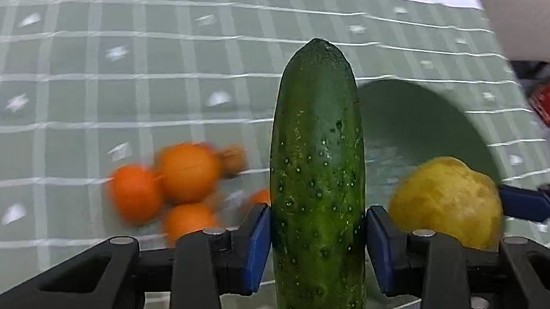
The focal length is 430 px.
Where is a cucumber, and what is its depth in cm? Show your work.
Pixel: (316, 140)
Edge pixels: (270, 185), (364, 185)
Size in the image = 364 - 270 = 94 px
Real size ≈ 3.3 cm
Depth = focal length * real size / size in the image = 430 * 3.3 / 94 = 15.1 cm
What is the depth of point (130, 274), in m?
0.083
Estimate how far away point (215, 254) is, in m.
0.105
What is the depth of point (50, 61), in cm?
33.0
